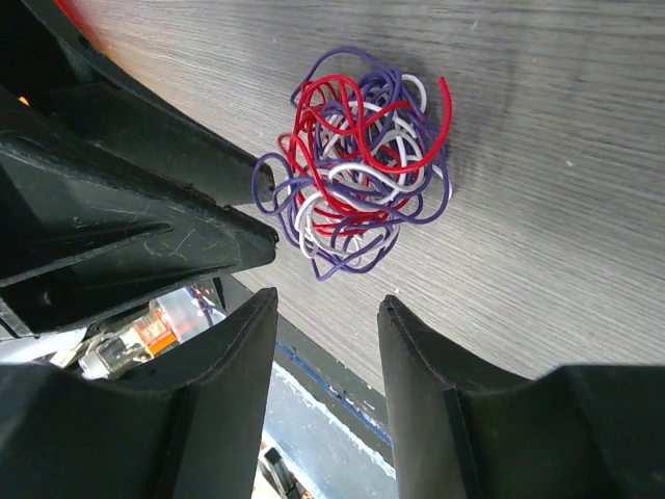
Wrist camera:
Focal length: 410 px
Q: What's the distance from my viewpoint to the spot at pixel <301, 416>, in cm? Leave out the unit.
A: 51.8
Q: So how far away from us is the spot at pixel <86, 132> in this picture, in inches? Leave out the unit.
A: 5.7
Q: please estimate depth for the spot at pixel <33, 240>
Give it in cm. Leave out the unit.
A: 12.0
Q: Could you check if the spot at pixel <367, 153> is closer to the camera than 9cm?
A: No.
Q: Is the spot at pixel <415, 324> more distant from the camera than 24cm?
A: No.
